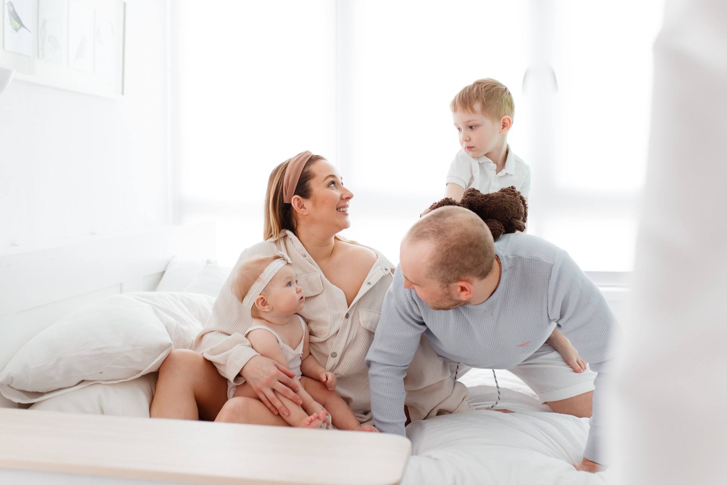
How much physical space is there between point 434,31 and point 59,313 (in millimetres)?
2252

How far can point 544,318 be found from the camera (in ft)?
4.42

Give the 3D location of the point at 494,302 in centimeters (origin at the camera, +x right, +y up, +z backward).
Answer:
(32, -14, -133)

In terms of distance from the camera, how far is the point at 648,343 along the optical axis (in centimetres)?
23

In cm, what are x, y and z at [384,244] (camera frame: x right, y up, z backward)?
(12, -1, -305)

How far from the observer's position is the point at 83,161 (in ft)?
7.22

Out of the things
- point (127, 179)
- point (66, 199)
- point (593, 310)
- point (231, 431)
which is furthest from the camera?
point (127, 179)

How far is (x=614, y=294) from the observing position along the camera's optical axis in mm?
2628

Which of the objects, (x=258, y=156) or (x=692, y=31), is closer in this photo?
(x=692, y=31)

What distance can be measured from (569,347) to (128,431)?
1201 mm

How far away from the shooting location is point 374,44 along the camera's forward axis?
3.03 meters

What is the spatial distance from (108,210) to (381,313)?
1.51 meters

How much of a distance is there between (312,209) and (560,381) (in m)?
0.87

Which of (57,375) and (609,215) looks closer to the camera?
(57,375)

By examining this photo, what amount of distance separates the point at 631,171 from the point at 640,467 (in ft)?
9.31

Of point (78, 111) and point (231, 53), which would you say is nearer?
point (78, 111)

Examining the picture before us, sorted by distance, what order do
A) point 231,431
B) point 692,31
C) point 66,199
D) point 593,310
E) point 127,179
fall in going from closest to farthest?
point 692,31, point 231,431, point 593,310, point 66,199, point 127,179

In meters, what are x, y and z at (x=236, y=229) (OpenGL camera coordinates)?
(-0.73, 0.08, -3.18)

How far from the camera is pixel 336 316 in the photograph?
5.06 feet

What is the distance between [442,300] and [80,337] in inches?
35.3

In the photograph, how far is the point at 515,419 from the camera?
1429mm

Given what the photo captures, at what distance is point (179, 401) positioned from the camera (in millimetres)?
1342

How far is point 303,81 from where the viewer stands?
3099mm
